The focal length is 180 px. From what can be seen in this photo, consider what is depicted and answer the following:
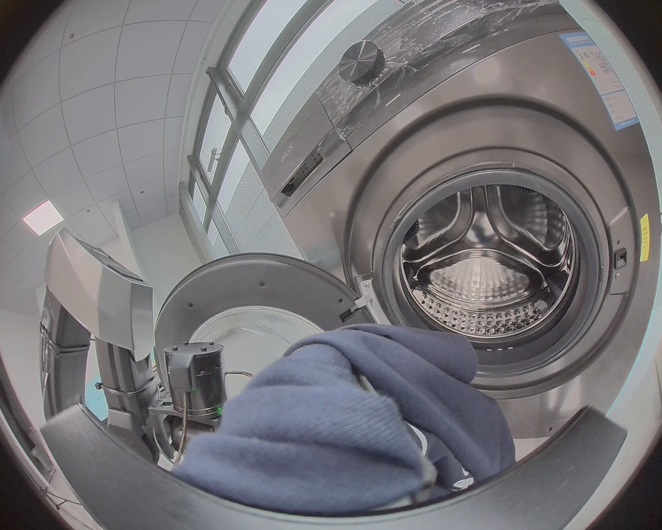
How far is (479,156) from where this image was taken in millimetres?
144

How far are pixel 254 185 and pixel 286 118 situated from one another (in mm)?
735

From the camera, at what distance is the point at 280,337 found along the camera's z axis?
278mm

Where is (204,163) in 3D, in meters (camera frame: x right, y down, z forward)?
(-1.868, -1.500, 2.159)

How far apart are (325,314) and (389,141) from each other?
262 millimetres

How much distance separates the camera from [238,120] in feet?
4.066

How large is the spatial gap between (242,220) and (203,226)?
1.445m

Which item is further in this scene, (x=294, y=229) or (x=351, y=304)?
(x=294, y=229)

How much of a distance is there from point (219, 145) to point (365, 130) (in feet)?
7.775

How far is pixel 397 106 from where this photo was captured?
159 mm

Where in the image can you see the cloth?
(344,425)

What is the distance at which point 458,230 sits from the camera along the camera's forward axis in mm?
420

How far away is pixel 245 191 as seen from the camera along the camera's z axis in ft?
5.852

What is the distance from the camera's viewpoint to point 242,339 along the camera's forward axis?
0.270 meters

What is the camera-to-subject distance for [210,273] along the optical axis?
0.844 ft

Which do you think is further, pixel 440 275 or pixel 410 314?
pixel 440 275

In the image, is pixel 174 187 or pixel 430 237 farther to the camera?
pixel 174 187

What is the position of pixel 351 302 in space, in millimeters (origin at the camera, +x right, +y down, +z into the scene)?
(35, 63, 305)
